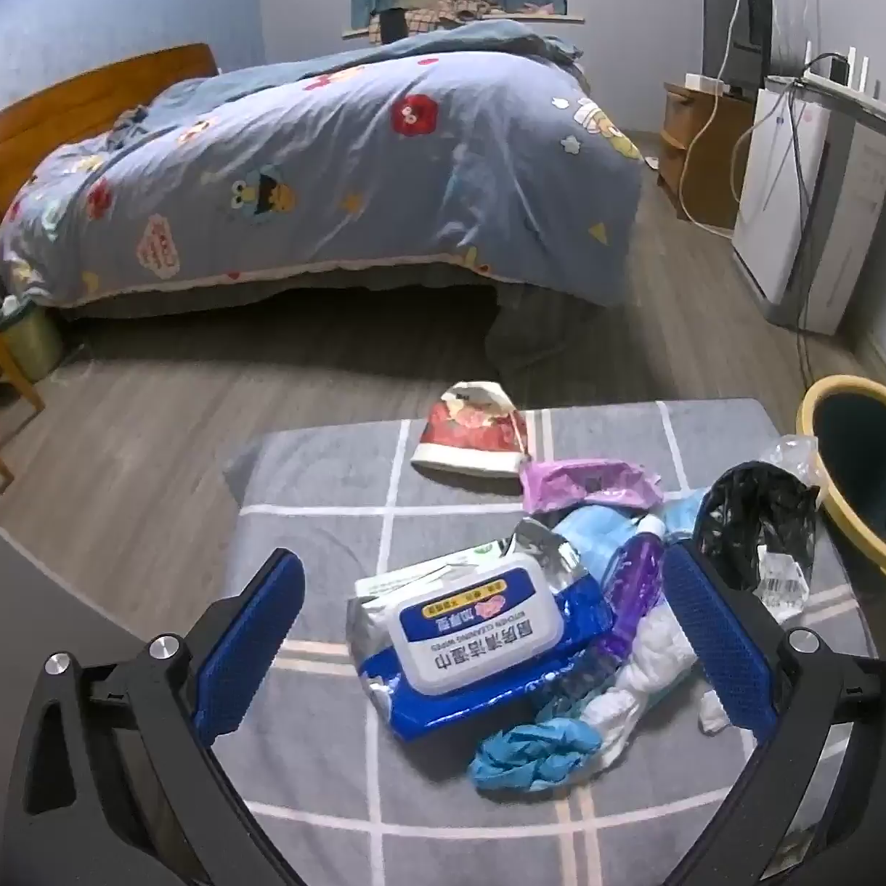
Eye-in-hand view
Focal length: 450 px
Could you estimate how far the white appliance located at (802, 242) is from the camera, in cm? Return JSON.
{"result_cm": 77.1}
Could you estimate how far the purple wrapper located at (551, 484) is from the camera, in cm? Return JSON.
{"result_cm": 34.0}
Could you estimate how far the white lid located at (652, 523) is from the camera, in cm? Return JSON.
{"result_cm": 31.7}
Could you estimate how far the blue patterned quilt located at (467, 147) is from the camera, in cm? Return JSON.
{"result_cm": 57.7}
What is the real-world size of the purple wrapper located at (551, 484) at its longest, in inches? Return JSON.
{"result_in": 4.2}
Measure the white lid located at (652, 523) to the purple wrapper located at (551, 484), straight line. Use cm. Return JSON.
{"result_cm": 8.4}
